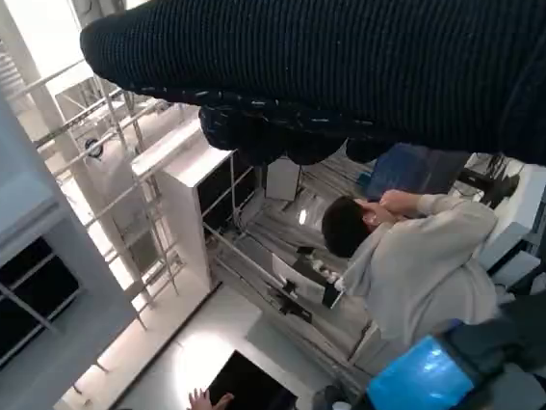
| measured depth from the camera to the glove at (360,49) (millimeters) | 63 |
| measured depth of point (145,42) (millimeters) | 77 |
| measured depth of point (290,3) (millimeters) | 65 |
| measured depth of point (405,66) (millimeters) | 62 |
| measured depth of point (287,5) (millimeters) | 65 |
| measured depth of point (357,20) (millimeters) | 62 |
